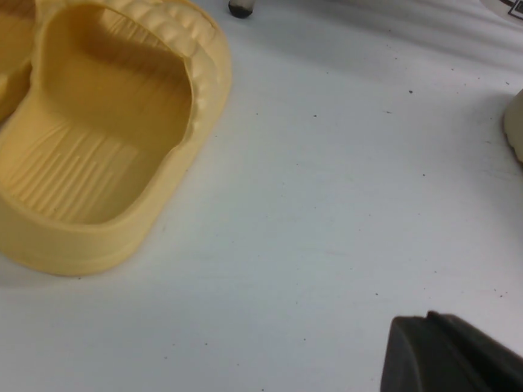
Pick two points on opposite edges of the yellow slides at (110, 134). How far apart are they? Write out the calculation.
Physical span ~ 9.1 cm
Opposite edges: (22, 101), (190, 165)
Span in the image = sqrt((190 - 22)**2 + (165 - 101)**2) = 180 px
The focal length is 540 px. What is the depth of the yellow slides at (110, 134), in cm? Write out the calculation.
Depth = focal length * physical span / span in the image = 540 * 9.1 / 180 = 27.3 cm
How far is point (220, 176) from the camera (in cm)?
31.5
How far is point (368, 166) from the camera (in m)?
0.355
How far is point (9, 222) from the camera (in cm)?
22.1
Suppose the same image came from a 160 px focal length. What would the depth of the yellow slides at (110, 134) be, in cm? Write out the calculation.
Depth = focal length * physical span / span in the image = 160 * 9.1 / 180 = 8.1 cm
